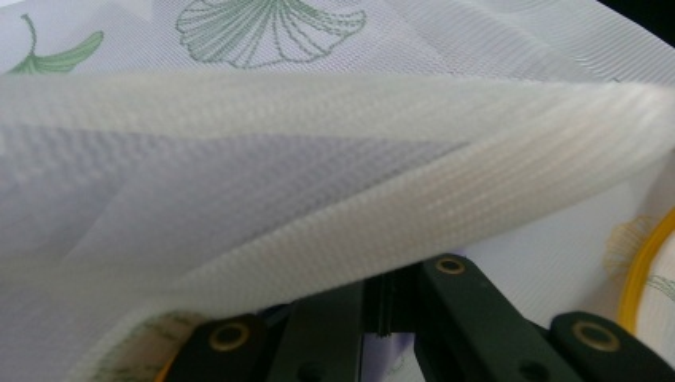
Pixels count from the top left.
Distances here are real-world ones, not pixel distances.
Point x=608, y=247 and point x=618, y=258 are 5 mm apart.
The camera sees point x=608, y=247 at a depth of 133 mm.
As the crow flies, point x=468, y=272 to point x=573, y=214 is 99 mm.
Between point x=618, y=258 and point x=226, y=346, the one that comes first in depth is point x=226, y=346.
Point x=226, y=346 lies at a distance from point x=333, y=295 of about 21 mm.
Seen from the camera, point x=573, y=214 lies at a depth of 142 mm.
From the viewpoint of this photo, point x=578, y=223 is 139 mm away.
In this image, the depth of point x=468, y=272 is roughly 72 mm.
